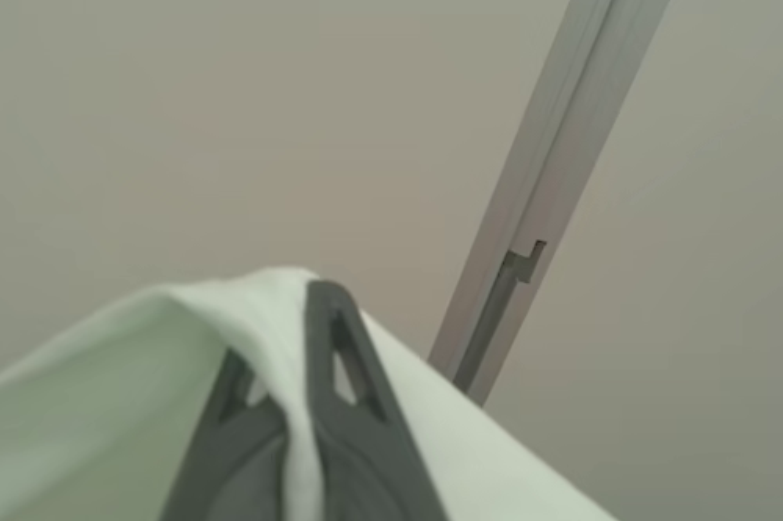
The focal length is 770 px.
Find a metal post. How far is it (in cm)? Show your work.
Pixel: (602, 58)
Edge pixels: (558, 29), (641, 62)
Apparent size = √((641 − 558)² + (62 − 29)²) = 89 px
Actual size ≈ 5.7 cm
Distance from the camera = focal length × actual size / apparent size = 770 × 5.7 / 89 = 49.3 cm
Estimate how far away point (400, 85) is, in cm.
47.8
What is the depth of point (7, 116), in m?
0.465
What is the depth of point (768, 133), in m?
0.504
